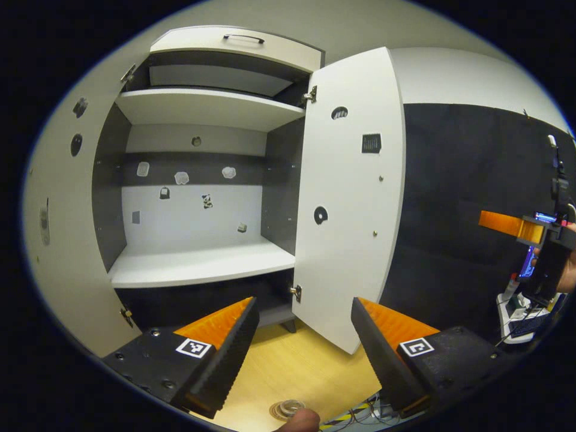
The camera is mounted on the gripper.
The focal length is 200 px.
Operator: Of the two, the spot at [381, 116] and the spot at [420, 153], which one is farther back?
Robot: spot at [420, 153]
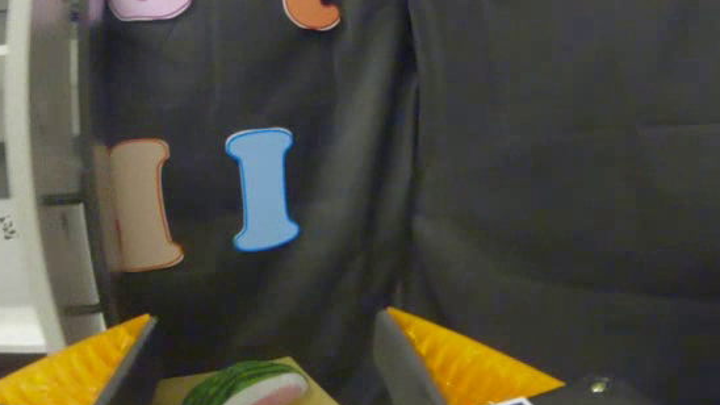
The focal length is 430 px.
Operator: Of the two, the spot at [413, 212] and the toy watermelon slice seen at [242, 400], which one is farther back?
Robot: spot at [413, 212]
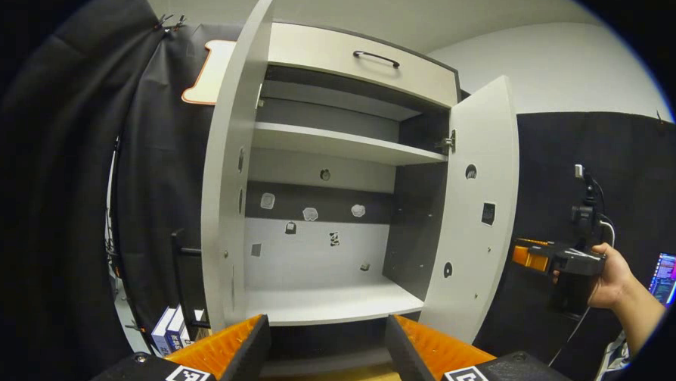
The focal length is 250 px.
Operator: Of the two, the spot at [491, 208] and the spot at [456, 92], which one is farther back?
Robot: spot at [456, 92]
